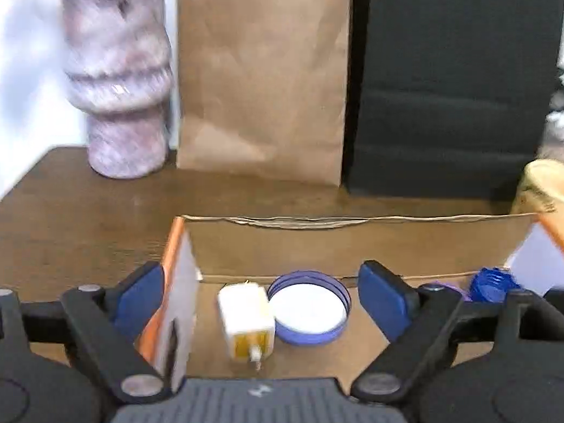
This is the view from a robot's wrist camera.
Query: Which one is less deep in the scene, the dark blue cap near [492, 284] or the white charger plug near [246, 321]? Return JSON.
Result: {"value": "white charger plug"}
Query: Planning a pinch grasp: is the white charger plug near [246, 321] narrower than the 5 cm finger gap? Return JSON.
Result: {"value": true}
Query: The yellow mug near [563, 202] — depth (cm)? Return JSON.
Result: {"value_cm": 33.3}
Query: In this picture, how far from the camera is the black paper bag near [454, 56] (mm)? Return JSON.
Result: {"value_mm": 399}
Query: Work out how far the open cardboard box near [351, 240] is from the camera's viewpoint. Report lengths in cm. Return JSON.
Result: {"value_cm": 32.6}
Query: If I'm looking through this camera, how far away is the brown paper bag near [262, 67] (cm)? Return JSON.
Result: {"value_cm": 46.2}
